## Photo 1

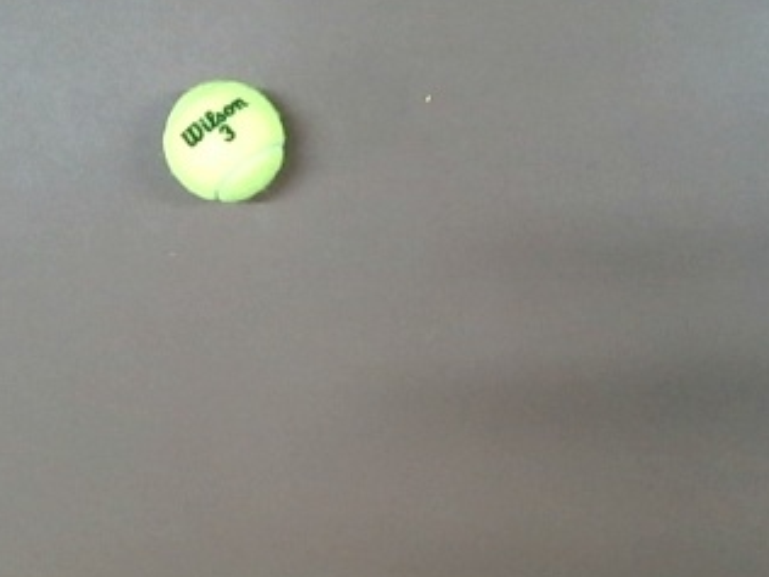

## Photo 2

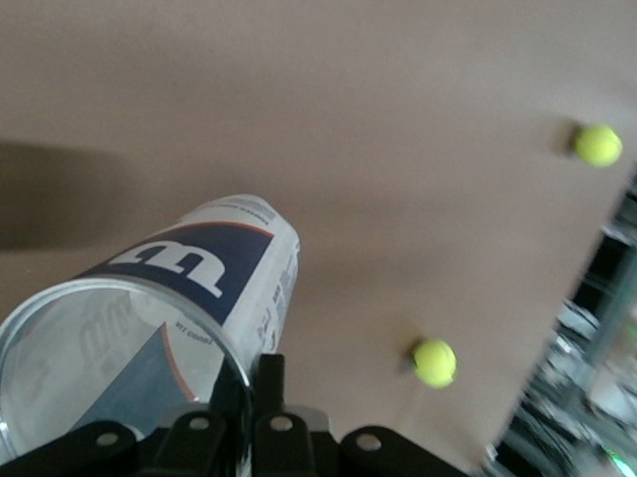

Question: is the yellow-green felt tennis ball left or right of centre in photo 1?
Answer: Left.

